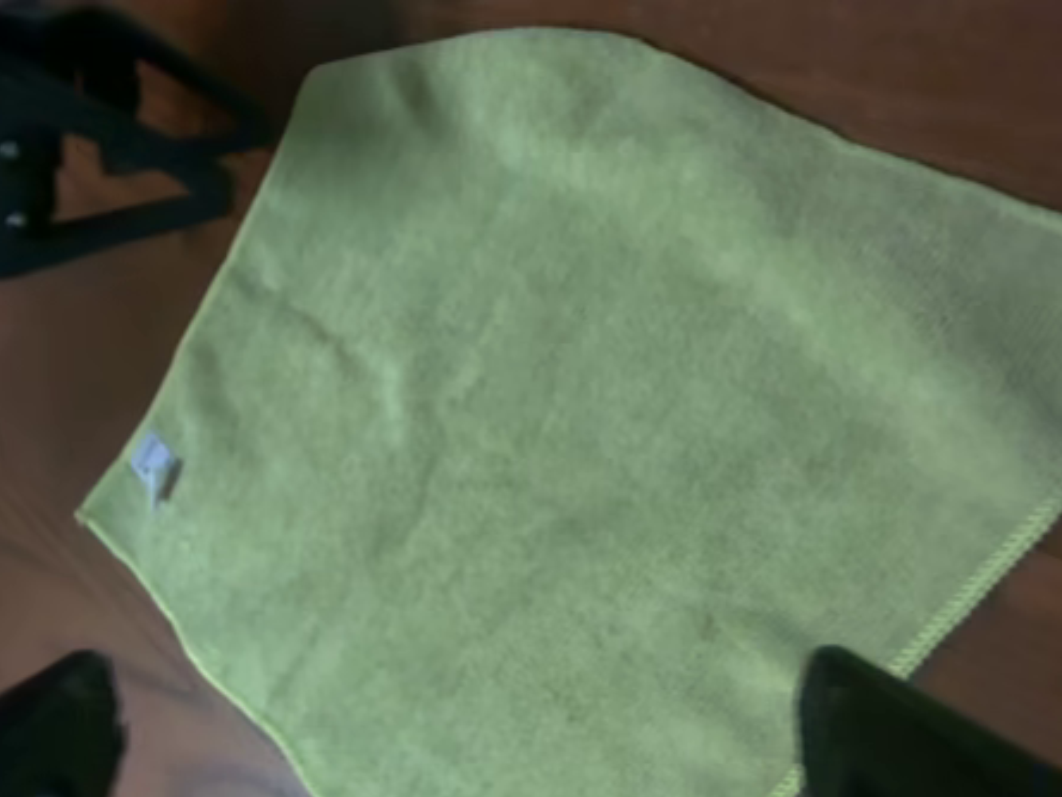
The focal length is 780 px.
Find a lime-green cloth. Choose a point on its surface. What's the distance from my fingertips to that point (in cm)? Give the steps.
Where the fingertips would meet: at (447, 710), depth ≈ 9.5 cm
Lime-green cloth: at (655, 385), depth ≈ 25.6 cm
Forward = object depth - fingertip depth = 25.6 - 9.5 = 16.1 cm
Right of the fingertips ≈ 6.8 cm
Down from the fingertips ≈ -4.8 cm
Distance = √(forward² + right² + down²) = √(16.1² + 6.8² + (-4.8)²) = 18.1 cm
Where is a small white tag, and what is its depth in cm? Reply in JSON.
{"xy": [156, 466], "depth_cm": 36.8}
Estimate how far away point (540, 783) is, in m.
0.261
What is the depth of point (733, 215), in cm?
24.9
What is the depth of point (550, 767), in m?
0.260
